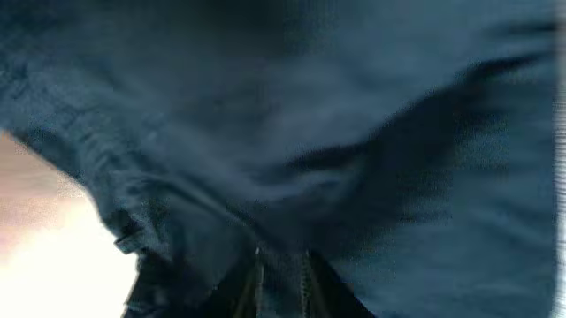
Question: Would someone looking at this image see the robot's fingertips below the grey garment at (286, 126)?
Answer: yes

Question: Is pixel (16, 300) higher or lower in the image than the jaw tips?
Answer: lower

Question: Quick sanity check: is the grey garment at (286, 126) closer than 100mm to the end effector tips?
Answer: yes

